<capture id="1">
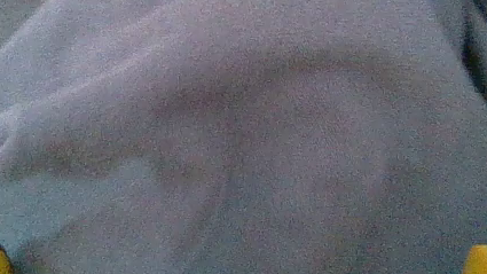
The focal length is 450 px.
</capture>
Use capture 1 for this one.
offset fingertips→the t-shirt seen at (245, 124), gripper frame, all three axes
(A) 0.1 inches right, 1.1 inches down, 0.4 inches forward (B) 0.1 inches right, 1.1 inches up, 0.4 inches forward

(B) 0.1 inches right, 1.1 inches up, 0.4 inches forward

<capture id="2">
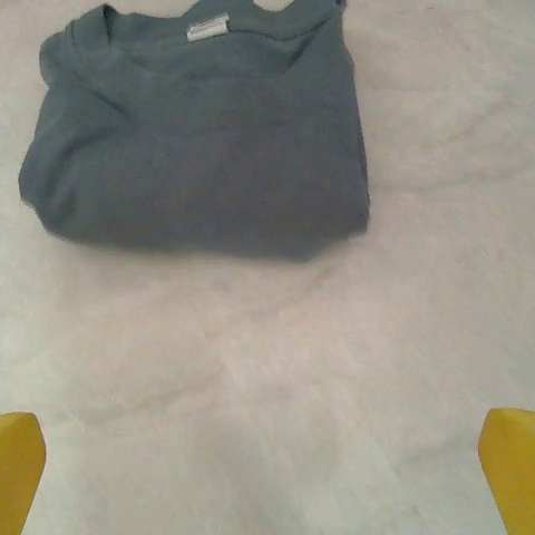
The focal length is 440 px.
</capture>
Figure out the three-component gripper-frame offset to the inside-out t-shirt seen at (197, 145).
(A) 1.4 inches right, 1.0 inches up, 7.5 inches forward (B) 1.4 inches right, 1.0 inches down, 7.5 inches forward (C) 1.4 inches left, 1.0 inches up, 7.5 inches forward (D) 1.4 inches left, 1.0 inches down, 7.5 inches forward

(C) 1.4 inches left, 1.0 inches up, 7.5 inches forward

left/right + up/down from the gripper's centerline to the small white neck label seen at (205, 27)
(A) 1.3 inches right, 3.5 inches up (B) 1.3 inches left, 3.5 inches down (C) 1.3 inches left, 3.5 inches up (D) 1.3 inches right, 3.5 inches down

(C) 1.3 inches left, 3.5 inches up

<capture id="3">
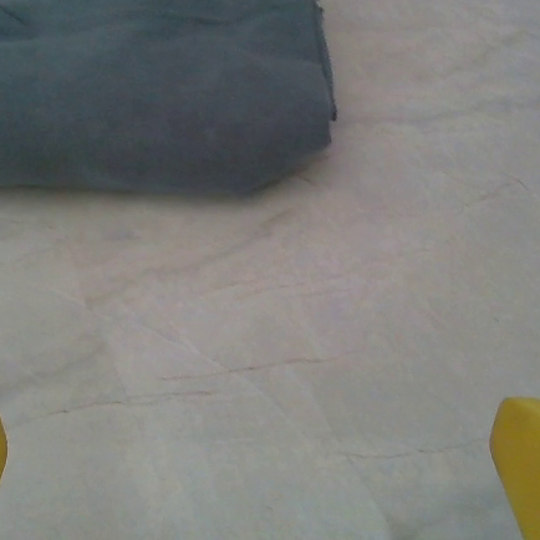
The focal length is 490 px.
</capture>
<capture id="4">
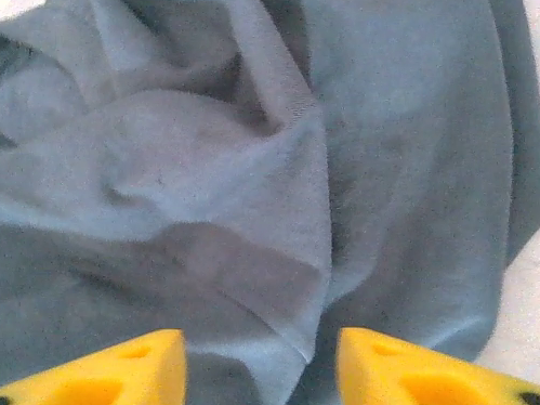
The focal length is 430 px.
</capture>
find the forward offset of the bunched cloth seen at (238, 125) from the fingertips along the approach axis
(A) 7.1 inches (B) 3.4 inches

(B) 3.4 inches

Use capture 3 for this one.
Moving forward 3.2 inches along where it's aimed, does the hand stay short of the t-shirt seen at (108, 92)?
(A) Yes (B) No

(A) Yes

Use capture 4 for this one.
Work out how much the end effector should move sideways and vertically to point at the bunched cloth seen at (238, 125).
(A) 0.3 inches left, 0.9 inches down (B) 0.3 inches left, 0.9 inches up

(B) 0.3 inches left, 0.9 inches up

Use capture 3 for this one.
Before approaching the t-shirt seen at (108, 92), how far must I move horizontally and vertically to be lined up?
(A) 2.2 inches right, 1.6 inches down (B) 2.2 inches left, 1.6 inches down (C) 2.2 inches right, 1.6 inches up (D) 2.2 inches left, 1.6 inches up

(D) 2.2 inches left, 1.6 inches up

